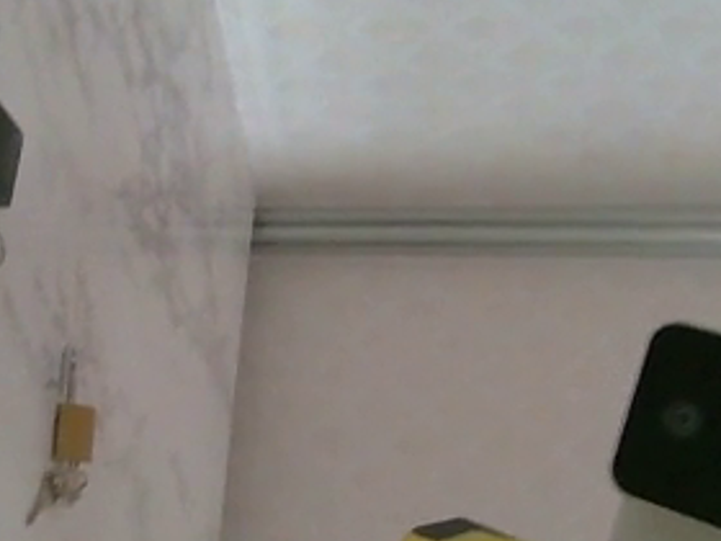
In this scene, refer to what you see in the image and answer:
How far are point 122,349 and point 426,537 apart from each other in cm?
35.2

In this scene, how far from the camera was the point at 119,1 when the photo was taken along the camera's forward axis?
0.504m

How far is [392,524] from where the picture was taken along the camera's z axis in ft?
2.786

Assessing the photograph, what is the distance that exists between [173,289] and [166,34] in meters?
0.157

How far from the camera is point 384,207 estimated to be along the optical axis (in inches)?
38.56

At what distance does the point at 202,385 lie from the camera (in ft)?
2.352

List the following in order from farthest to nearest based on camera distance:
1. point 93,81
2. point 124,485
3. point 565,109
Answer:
point 565,109 > point 124,485 > point 93,81

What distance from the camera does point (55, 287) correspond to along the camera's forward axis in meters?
0.411

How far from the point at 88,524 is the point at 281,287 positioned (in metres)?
0.524

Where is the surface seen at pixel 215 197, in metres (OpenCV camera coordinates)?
(-0.112, -0.056, 0.765)

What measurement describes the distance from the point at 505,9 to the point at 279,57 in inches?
7.00

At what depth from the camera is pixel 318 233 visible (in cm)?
97.8

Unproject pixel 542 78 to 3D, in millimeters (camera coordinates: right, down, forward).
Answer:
(138, -149, 817)

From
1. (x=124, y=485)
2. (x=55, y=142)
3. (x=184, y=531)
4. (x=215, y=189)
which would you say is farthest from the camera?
(x=215, y=189)

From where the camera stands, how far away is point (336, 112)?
2.838 feet

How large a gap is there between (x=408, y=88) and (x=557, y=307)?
0.843 ft

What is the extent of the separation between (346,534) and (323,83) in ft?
1.229

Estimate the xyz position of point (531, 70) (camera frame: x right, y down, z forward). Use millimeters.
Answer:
(130, -154, 812)

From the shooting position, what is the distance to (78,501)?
444 millimetres

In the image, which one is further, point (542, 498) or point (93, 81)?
point (542, 498)

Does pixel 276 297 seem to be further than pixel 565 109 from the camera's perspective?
Yes

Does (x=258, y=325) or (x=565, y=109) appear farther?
(x=258, y=325)

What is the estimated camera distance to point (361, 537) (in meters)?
0.843
